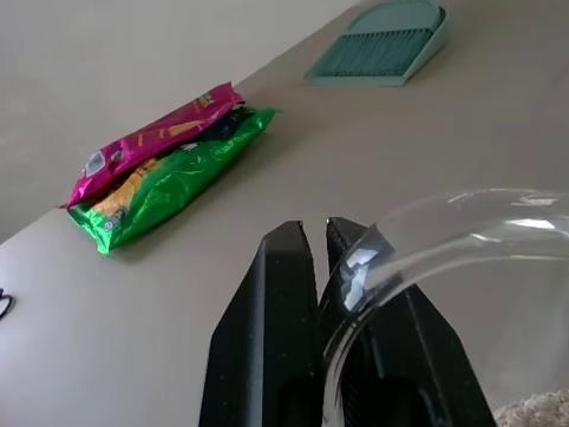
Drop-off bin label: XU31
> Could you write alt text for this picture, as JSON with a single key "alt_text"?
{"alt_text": "Black gripper fingers and a clear curved object in front of a pale surface with a pink and a green shiny packet and a teal dustpan and brush"}
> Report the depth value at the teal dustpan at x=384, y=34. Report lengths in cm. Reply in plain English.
Approximately 48.7 cm.
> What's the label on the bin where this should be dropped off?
The drop-off bin is labelled XU31.
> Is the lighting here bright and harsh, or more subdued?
It's fairly subdued, with soft, dim light over the scene and a few bright reflections on the shiny surfaces.
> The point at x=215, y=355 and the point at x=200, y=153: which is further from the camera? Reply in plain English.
The point at x=200, y=153 is further.
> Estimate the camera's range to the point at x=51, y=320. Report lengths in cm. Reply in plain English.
Estimated at 33.4 cm.
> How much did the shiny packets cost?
I can't tell what they cost, as no price can be made out in the photo.
